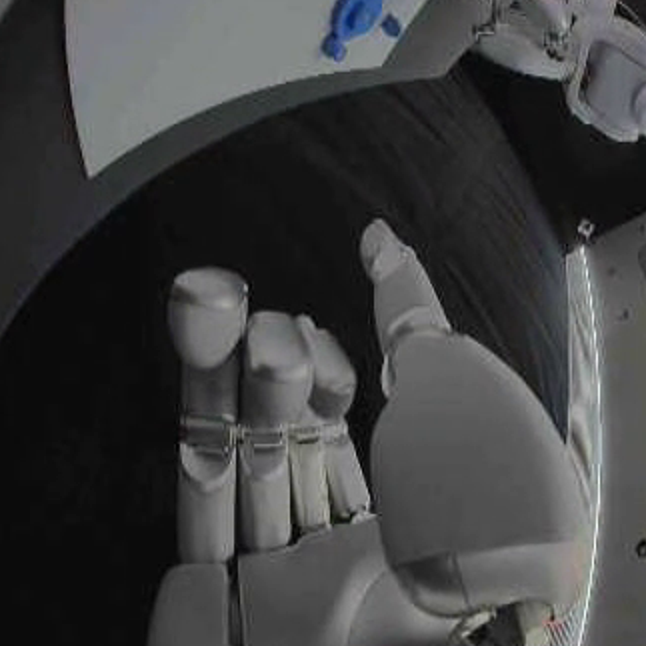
Give me the range from the camera to the spot at (279, 71). Answer in millimetres. Just the number. 220
What's the depth of the spot at (405, 109) in this frame (millimetres)? Just the number. 1119
Depth estimate for the spot at (425, 71), please. Answer in millimetres. Just the number. 491
nearer the camera? the spot at (521, 113) or the spot at (443, 277) spot at (443, 277)
what depth is the spot at (443, 211) at
Answer in millimetres. Just the number. 1024
Range to the spot at (585, 193) (millimetres)? Just the number. 1760
Can you estimate how far the spot at (521, 113) is from the spot at (585, 193) (millimetres)? Just the number. 918
